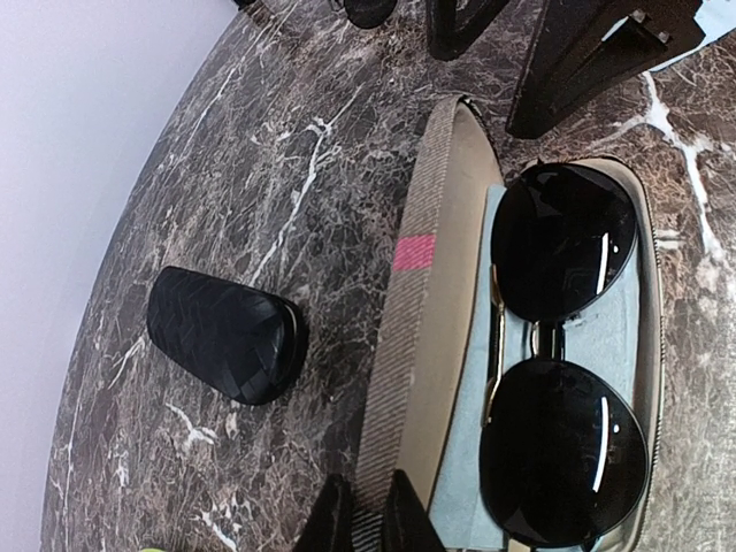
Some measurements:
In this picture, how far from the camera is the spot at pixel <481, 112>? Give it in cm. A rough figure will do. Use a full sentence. The distance between the lens and the spot at pixel <481, 112> is 21 cm.
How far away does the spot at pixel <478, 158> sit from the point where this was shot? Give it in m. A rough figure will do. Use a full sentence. Seen from the camera, the spot at pixel <478, 158> lies at a depth of 0.13 m.
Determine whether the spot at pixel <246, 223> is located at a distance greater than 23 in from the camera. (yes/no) no
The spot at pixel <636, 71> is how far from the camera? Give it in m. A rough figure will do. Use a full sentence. The spot at pixel <636, 71> has a depth from the camera of 0.10 m.
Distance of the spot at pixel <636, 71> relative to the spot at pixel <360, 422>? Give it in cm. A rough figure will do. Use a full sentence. Measured point to point, the spot at pixel <360, 422> and the spot at pixel <636, 71> are 18 cm apart.
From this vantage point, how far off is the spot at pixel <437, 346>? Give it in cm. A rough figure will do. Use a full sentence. Seen from the camera, the spot at pixel <437, 346> lies at a depth of 11 cm.
